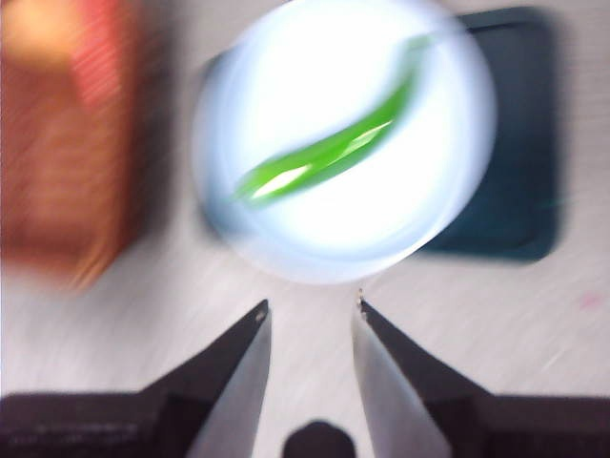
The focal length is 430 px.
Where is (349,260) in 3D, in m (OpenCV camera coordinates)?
(0.025, 0.023, 0.298)

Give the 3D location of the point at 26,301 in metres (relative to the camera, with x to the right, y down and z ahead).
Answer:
(-0.295, 0.077, 0.445)

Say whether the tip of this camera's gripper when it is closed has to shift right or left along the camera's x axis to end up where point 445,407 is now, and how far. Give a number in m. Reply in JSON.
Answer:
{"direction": "right", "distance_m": 0.021}

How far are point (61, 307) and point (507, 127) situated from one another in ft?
1.391

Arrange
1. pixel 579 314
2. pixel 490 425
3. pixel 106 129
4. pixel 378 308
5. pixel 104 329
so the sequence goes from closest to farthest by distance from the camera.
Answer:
pixel 490 425, pixel 579 314, pixel 378 308, pixel 106 129, pixel 104 329

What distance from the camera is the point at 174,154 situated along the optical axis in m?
0.381

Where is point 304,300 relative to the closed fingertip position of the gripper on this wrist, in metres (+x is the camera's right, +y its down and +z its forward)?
(-0.006, 0.029, 0.191)

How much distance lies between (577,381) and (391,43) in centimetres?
24.9

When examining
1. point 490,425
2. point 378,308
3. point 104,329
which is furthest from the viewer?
point 104,329

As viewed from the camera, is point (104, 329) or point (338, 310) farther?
point (104, 329)

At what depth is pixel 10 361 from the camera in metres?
0.450

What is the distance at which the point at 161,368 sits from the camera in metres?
0.373

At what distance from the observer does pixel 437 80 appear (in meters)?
0.292

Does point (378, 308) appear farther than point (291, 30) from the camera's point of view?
No

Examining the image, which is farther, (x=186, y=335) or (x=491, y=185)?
(x=186, y=335)

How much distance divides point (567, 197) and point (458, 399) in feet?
0.790

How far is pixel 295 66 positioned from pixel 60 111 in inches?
9.62

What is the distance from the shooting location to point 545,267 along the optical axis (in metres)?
0.263

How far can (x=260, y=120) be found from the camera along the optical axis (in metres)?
0.341

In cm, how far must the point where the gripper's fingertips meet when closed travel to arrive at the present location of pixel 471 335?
18.2

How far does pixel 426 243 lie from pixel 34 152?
1.246ft

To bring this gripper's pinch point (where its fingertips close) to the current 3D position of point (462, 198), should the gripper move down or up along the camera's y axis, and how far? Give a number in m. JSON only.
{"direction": "up", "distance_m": 0.045}

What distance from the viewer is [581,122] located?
259 mm

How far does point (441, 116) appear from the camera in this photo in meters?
0.288

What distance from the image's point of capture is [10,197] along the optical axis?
418 mm

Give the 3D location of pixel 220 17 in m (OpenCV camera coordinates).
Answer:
(-0.079, -0.180, 0.371)

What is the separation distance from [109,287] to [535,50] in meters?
0.391
